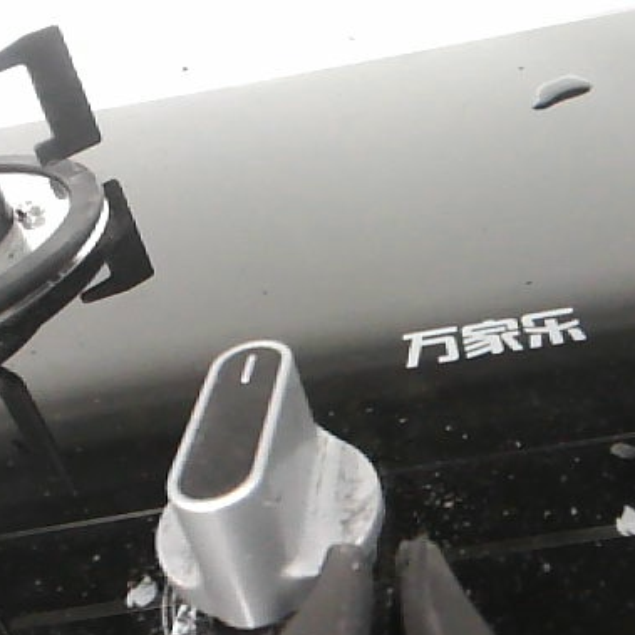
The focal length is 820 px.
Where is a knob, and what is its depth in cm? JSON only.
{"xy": [268, 490], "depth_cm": 13.7}
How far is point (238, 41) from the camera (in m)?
0.525
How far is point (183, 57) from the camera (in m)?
0.529
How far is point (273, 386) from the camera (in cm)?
15.1
